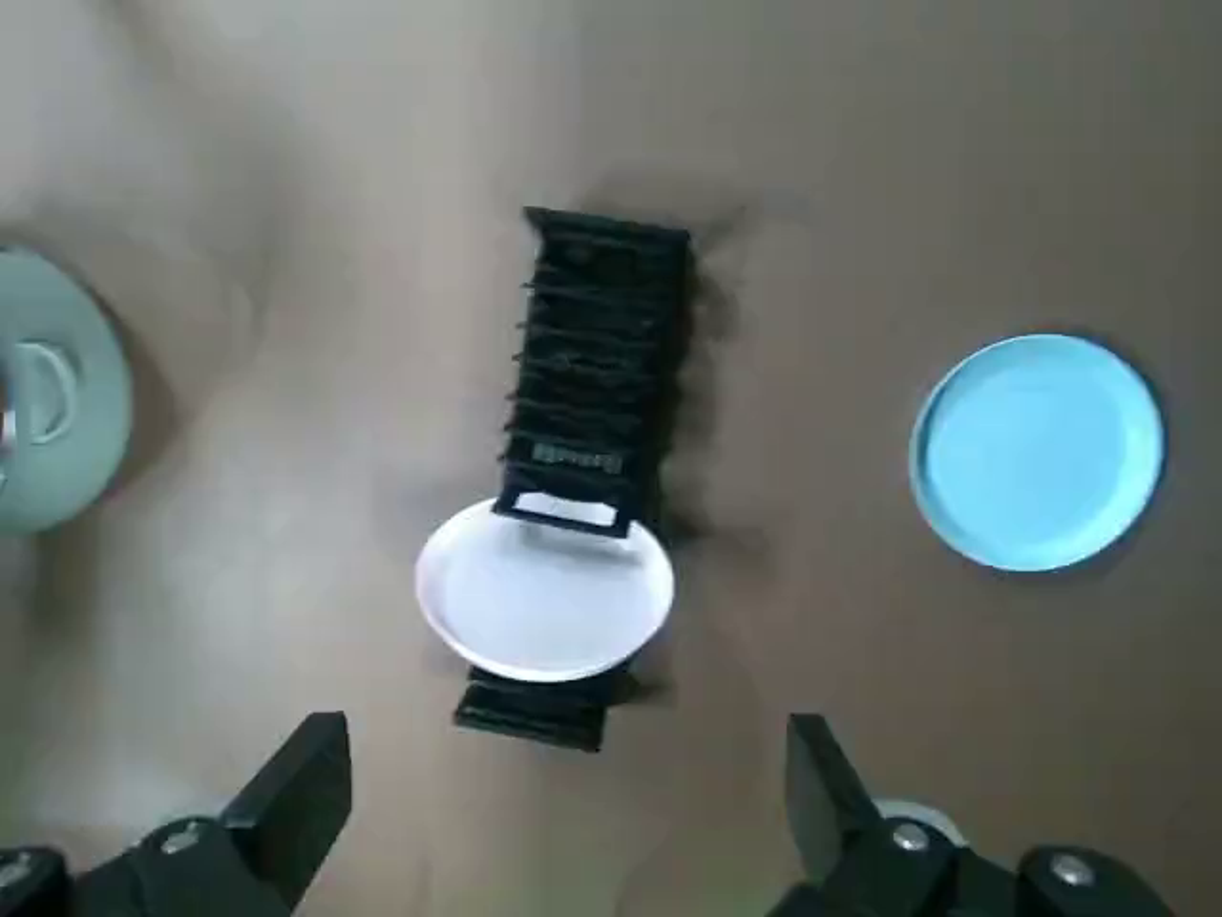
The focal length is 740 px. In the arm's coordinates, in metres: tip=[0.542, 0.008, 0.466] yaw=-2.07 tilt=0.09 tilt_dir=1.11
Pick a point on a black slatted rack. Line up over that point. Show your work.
Black slatted rack: pixel (608, 323)
Spot straight below the gripper: (657, 460)
Error right in the image ≈ -0.036 m
Error up in the image ≈ 0.109 m
Image right, in the arm's axes = (cos(yaw), sin(yaw)) = (cos(-2.07), sin(-2.07)) = (-0.479, -0.878)
Image up, in the arm's axes = (-sin(yaw), cos(yaw)) = (0.878, -0.479)
Move = error right × image right + error up × image up = -0.036 × (-0.479, -0.878) + 0.109 × (0.878, -0.479) = (0.113, -0.021) m
Target = tip + move = (0.542, 0.008) + (0.113, -0.021) = (0.655, -0.013) m
Distance to move = √(0.113² + (-0.021)²) = 0.115 m
Lined up already (within 0.02 m)? 0.115 ≥ 0.02, so no
